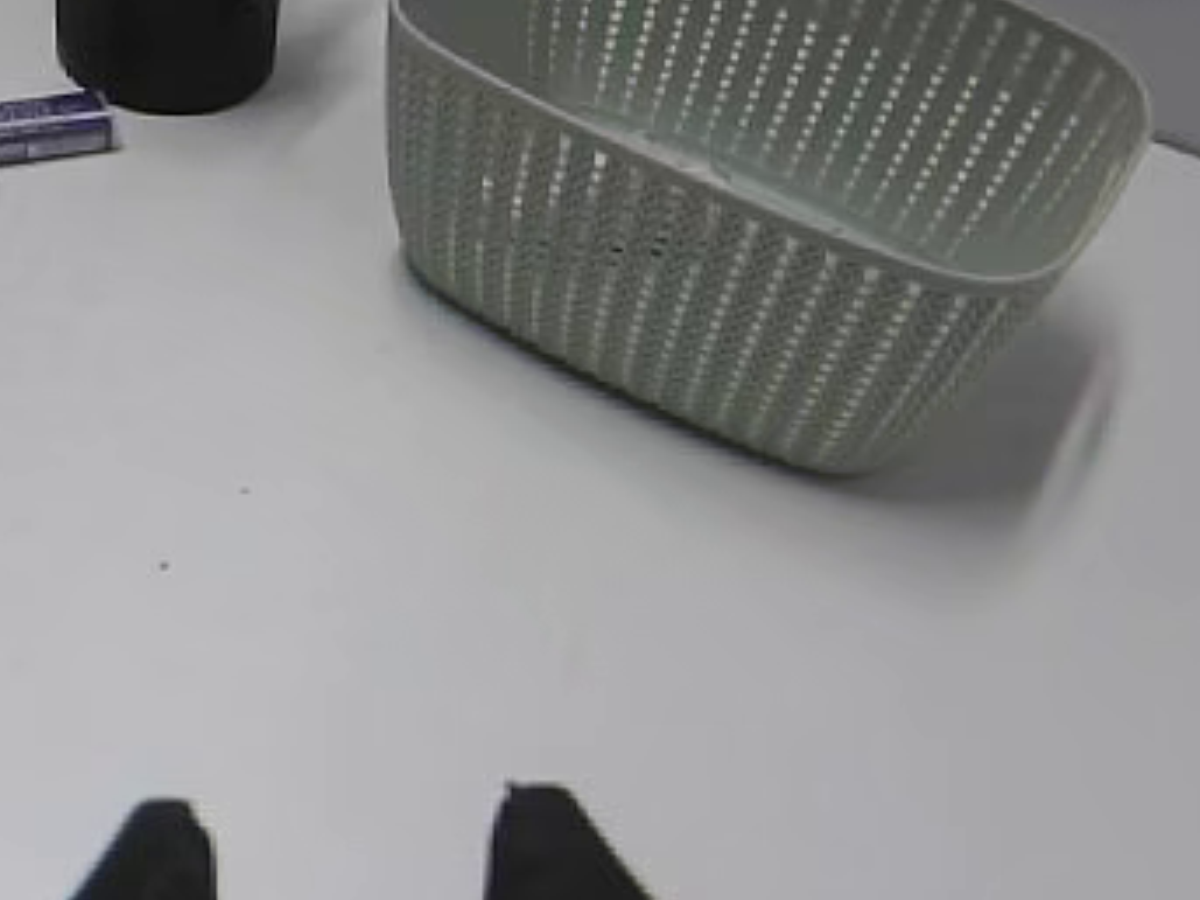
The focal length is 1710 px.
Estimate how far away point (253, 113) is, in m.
0.588
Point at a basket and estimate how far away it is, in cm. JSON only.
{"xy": [725, 152], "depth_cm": 59.4}
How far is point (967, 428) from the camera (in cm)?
52.7
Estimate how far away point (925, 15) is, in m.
0.538
